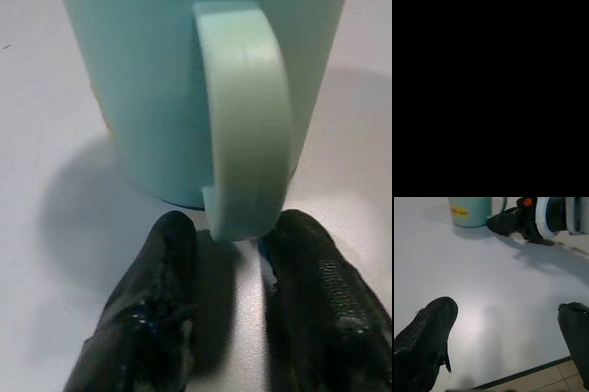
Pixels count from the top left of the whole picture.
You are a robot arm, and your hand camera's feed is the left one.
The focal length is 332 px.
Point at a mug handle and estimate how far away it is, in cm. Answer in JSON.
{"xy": [242, 122], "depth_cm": 5.4}
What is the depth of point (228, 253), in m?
0.104
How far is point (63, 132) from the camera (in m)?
0.143
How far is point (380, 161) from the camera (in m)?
0.125
